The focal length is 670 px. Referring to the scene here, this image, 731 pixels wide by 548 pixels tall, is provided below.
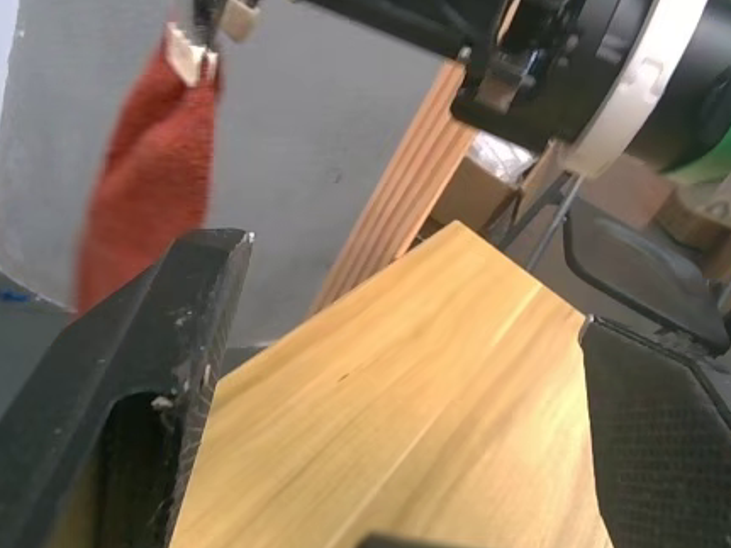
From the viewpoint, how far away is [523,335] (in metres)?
0.483

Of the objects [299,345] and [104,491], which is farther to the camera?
[299,345]

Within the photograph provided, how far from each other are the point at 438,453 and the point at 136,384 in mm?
341

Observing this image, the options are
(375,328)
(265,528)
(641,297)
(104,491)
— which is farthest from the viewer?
(641,297)

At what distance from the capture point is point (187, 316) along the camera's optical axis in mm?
70

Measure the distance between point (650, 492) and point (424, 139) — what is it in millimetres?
422

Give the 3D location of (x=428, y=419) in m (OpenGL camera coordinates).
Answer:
(0.037, -0.088, -0.402)

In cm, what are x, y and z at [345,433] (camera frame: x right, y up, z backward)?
(-1.2, -9.0, -37.9)

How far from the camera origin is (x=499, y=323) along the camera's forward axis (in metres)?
0.488

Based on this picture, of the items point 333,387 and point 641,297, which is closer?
point 333,387

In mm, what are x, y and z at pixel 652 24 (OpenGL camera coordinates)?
(65, 56, -148)

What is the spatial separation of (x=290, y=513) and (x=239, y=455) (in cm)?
4.2

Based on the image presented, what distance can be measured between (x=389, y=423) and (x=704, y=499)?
1.081ft

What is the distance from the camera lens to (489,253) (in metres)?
0.558

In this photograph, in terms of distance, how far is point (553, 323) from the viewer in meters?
0.502

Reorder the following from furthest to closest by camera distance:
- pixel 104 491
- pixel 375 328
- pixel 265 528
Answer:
1. pixel 375 328
2. pixel 265 528
3. pixel 104 491

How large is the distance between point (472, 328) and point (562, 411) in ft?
0.279

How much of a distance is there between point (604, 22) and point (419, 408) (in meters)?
0.293

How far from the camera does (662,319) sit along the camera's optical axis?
1113mm

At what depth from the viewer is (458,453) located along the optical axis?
38.8 centimetres

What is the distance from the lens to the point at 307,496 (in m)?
0.343

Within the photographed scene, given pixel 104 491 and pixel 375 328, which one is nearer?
pixel 104 491

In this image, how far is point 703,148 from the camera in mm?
166
